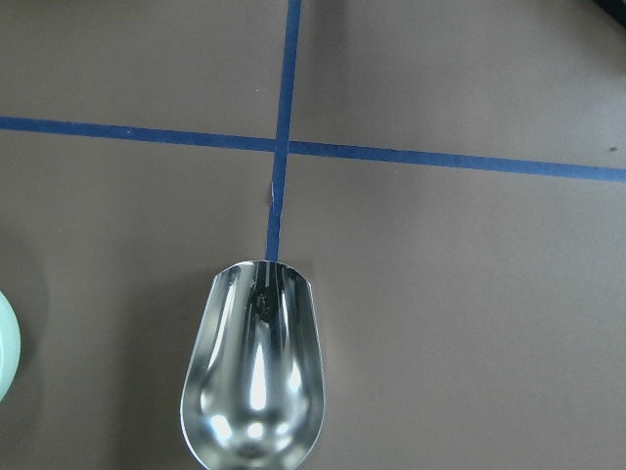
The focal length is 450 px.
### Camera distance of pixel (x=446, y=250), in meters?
0.352

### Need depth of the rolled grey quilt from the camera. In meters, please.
Not in the image.

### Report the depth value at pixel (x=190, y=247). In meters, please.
0.350

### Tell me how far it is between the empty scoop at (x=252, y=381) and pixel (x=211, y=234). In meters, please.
0.114

